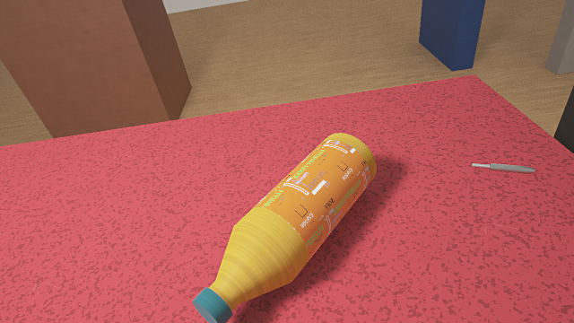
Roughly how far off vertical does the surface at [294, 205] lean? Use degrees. 69 deg.
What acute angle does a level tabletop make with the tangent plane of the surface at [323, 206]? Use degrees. 54 deg.
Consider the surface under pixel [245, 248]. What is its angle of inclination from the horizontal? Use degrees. 27 deg.
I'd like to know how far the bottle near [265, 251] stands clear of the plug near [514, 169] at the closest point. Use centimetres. 11.7 centimetres.
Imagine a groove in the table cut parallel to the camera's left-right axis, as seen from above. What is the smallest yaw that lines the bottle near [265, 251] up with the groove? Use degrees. 53 deg.
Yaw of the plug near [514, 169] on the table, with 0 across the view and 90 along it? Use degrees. 20 deg.
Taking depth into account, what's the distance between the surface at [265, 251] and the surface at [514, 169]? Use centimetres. 29.0 centimetres.
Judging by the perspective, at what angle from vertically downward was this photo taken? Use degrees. 53 deg.
